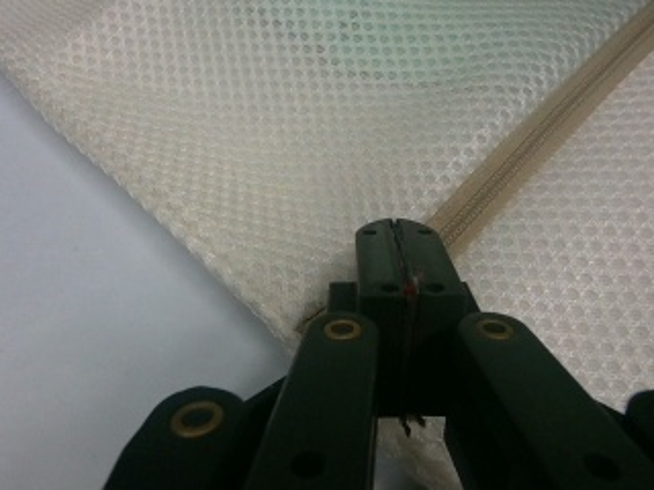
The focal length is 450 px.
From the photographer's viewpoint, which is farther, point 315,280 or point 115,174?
point 115,174

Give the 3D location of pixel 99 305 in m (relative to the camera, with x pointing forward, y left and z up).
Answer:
(0.120, 0.060, -0.016)

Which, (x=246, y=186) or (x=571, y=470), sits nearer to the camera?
(x=571, y=470)

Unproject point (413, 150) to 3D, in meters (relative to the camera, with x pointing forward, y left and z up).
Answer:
(0.123, -0.025, 0.027)

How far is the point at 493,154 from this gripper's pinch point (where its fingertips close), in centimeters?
4.5

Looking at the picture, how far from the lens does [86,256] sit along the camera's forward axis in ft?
0.419

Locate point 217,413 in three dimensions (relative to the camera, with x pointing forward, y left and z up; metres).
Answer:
(0.059, 0.014, -0.022)

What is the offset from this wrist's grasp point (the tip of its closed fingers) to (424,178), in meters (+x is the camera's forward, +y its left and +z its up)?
(0.002, -0.009, 0.025)

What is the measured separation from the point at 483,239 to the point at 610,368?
0.039m

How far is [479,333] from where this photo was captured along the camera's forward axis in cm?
6.9

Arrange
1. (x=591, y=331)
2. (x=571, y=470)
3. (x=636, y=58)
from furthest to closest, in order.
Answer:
(x=636, y=58) → (x=591, y=331) → (x=571, y=470)

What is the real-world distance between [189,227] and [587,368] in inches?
4.11

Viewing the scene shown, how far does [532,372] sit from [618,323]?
0.050m

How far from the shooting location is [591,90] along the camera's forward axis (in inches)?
5.32

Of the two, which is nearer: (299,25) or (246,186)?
(246,186)

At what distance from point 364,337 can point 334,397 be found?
1.3 centimetres

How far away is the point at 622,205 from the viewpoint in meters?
0.112

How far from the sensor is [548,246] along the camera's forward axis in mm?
104

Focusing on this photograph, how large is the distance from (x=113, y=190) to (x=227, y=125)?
0.040 m

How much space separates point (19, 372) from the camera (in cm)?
11.3

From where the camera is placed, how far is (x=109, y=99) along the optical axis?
0.496 feet

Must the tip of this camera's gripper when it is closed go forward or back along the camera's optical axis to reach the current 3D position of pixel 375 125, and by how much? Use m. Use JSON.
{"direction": "forward", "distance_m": 0.021}

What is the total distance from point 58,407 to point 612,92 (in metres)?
0.182

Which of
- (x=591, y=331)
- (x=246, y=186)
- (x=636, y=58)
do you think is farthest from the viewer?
(x=636, y=58)

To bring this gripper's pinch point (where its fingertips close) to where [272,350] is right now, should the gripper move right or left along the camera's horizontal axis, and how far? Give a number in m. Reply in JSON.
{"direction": "left", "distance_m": 0.028}

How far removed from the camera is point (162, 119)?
137 mm

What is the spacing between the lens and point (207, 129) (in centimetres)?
13.4
